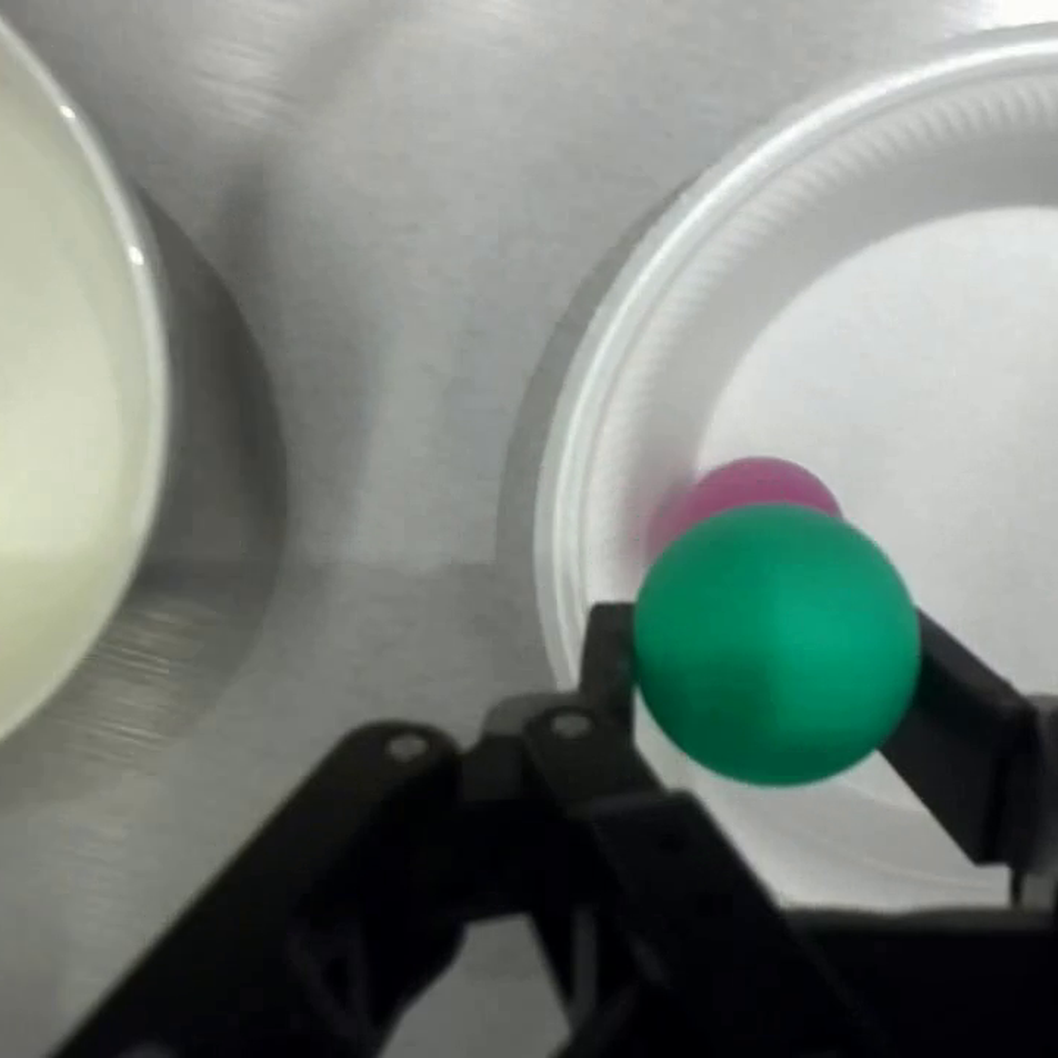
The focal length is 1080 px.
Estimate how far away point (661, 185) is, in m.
0.26
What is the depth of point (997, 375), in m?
0.27
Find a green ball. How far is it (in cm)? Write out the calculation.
Position in the image: (775, 647)
Edge pixels: (635, 645), (919, 645)
Span in the image = 919 - 635 = 284 px
Physical span ≈ 3.9 cm
Depth = focal length · physical span / span in the image = 1080 · 3.9 / 284 = 14.8 cm
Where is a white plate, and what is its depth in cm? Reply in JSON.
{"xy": [1045, 441], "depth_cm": 26.8}
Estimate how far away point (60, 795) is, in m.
0.30
